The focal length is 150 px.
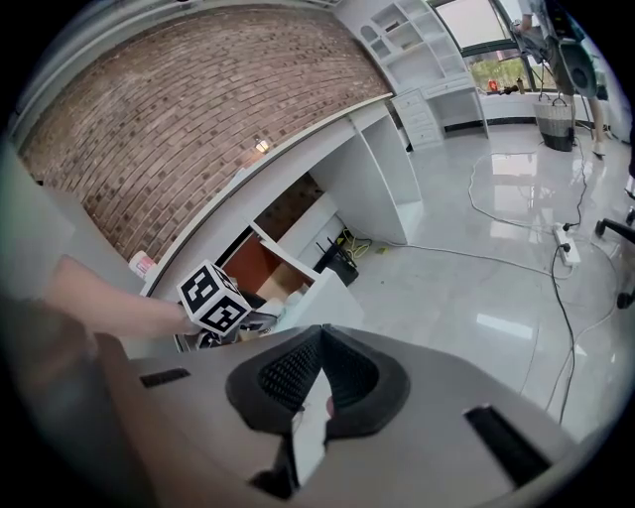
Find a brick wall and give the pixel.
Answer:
[197,108]

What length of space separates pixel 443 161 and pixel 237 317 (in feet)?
6.348

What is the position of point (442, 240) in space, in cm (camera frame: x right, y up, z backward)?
(66.3, 7.3, -70.3)

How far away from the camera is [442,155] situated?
1214 millimetres

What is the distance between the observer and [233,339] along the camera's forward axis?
21.5cm

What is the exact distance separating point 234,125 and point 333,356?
1110mm

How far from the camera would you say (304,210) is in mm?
970

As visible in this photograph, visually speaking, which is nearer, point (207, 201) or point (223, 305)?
point (223, 305)

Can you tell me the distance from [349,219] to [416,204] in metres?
0.461

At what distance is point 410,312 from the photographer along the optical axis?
584mm

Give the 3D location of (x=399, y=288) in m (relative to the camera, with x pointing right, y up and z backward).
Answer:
(0.383, -0.170, -0.689)

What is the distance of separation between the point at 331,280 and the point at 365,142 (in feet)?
1.925

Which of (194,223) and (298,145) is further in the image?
(298,145)

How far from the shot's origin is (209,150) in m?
0.607

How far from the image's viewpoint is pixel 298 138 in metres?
0.296

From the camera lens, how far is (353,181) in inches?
27.63

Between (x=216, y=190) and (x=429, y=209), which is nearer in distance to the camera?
(x=216, y=190)

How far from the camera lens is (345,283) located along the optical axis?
2.907 feet
